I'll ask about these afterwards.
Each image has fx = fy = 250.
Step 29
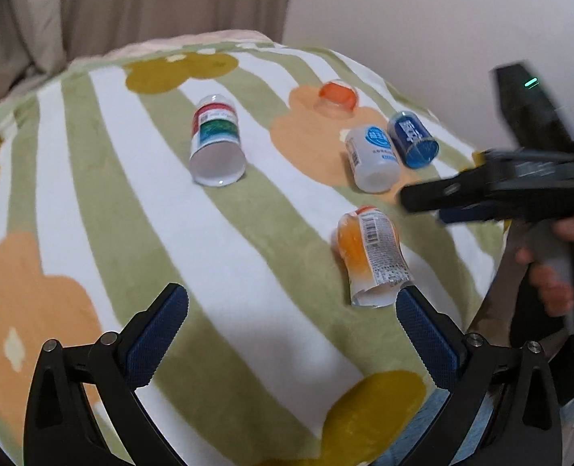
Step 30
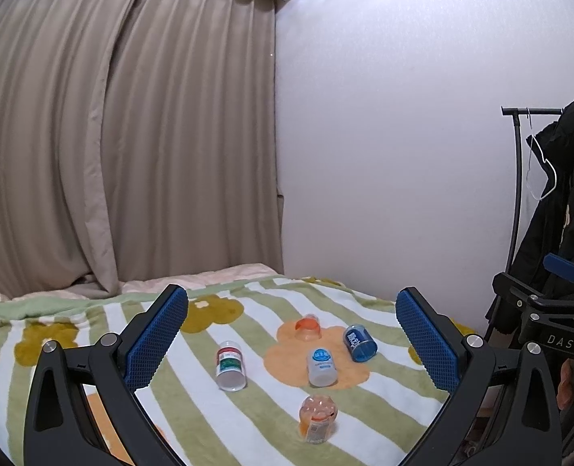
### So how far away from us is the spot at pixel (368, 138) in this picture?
Around 911 millimetres.

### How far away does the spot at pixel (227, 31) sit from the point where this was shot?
Roughly 1076 millimetres from the viewpoint.

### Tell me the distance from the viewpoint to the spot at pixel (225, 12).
The depth is 1039 millimetres.

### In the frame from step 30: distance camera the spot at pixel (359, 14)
Somewhere near 808 millimetres.

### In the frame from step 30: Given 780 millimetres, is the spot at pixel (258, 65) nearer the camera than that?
No.

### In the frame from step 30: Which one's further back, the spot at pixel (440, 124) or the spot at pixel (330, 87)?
the spot at pixel (330, 87)

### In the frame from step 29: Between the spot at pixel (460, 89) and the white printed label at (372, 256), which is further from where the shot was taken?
The spot at pixel (460, 89) sits farther back.

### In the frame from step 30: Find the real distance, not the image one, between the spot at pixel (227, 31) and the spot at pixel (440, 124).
Best guess: 1270 millimetres.

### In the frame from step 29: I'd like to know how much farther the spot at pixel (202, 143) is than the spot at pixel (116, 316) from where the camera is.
About 68 millimetres further away.

